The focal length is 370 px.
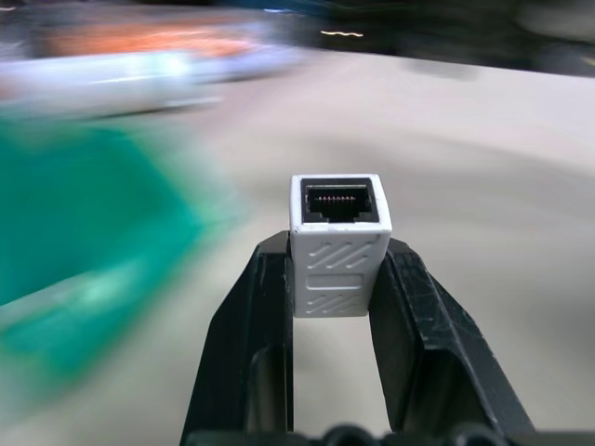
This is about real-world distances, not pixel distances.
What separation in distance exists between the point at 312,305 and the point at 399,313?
28 millimetres

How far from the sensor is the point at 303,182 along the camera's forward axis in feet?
0.282

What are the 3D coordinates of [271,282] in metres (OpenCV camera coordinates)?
(-0.005, 0.012, 0.074)

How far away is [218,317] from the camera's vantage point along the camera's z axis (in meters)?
0.068

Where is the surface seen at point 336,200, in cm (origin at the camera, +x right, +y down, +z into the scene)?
(0.9, -0.6, 8.6)

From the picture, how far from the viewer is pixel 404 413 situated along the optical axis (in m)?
0.067

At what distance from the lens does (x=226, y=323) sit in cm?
6.6

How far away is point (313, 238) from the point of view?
0.077 meters

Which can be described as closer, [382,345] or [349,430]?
[349,430]

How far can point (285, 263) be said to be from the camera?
0.079 m

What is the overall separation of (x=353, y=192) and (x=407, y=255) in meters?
0.019

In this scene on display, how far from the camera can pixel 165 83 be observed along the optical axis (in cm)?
37.2

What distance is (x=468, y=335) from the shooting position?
0.063m

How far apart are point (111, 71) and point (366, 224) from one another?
37.2 centimetres

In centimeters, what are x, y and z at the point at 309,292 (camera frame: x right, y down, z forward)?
(0.3, 1.6, 8.9)

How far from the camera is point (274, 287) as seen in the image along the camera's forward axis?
72mm

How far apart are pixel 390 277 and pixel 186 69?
0.394m

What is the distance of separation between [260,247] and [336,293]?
21 mm
